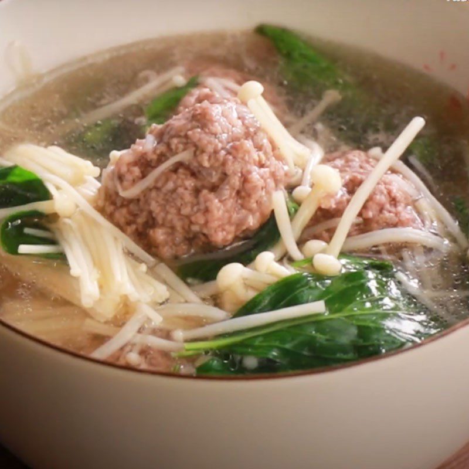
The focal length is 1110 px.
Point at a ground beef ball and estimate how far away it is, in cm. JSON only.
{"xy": [196, 182], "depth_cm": 28.9}
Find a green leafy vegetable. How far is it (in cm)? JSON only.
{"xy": [328, 333], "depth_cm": 25.6}
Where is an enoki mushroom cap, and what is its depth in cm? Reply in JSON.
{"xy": [326, 179], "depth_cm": 29.5}
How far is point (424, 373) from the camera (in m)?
0.234
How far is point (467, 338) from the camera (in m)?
0.235
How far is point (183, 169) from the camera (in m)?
0.289
